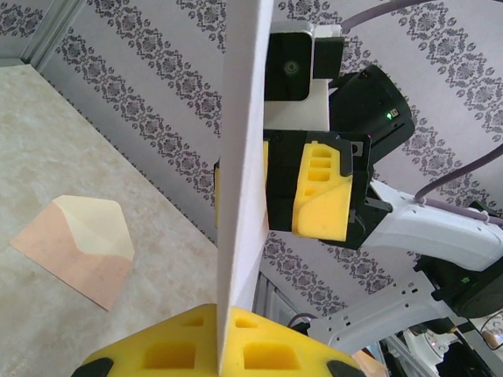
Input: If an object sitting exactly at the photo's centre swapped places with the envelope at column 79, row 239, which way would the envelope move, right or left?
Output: right
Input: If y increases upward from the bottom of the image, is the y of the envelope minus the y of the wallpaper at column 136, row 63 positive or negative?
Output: negative
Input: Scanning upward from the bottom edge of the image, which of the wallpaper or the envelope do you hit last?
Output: the wallpaper
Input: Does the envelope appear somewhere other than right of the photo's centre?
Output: yes
